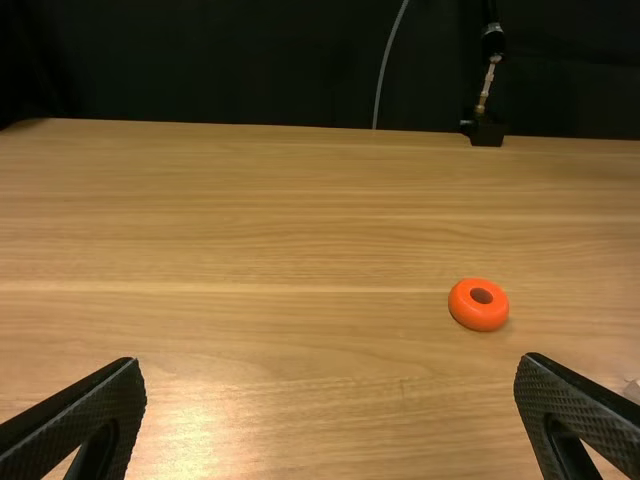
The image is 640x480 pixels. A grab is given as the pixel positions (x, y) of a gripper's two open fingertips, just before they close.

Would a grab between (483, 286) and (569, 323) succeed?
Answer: No

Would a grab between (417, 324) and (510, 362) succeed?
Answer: No

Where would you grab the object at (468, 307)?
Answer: [[434, 293], [519, 330]]

